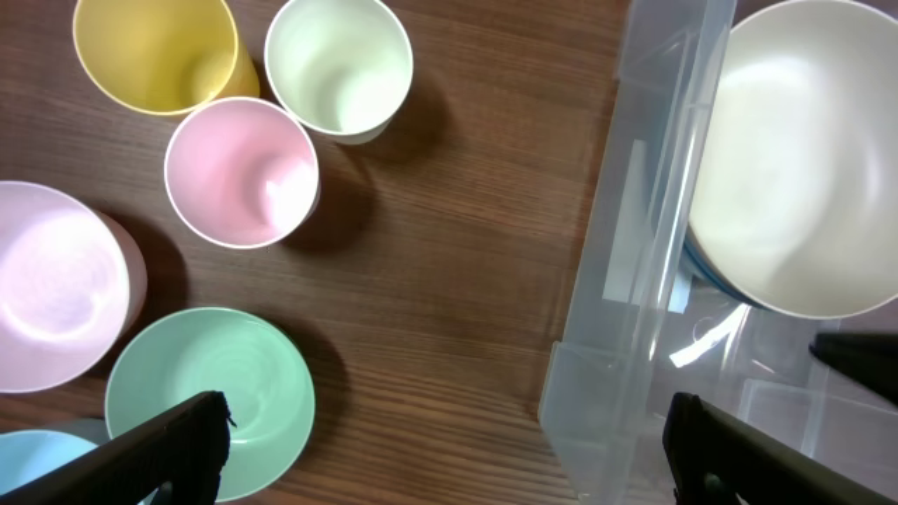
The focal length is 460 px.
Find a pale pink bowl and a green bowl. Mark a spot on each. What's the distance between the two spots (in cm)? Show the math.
Pale pink bowl: at (242, 162), depth ≈ 30.0 cm
Green bowl: at (211, 348), depth ≈ 31.1 cm
Offset in the image plane ≈ 12.9 cm
Depth offset = 31.1 - 30.0 = 1.1 cm
Total distance = √(offset in the image plane² + depth offset²) = √(12.9² + 1.1²) = 12.9 cm
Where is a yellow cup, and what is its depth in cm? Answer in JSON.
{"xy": [163, 56], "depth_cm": 27.8}
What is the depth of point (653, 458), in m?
0.359
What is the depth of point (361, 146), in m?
0.321
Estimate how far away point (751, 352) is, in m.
0.367
